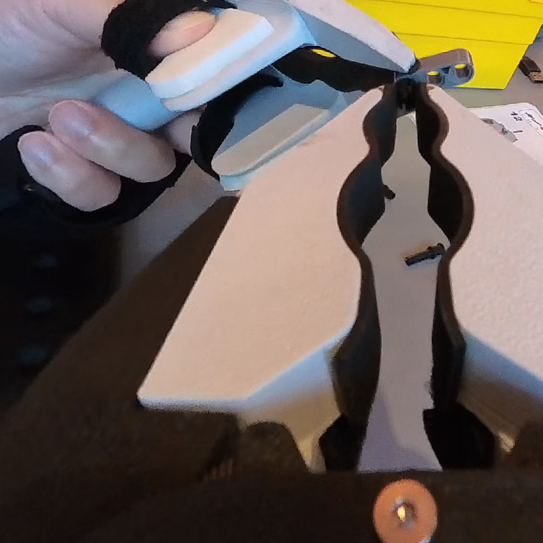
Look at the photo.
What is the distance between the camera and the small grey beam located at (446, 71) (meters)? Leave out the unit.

0.132

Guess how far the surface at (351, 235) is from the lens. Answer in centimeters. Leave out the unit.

9.5

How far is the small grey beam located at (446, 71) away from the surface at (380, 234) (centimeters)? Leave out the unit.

18.3

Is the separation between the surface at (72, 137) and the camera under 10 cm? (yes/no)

no

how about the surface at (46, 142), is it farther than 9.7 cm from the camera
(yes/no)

yes

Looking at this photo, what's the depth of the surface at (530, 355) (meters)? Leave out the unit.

0.067

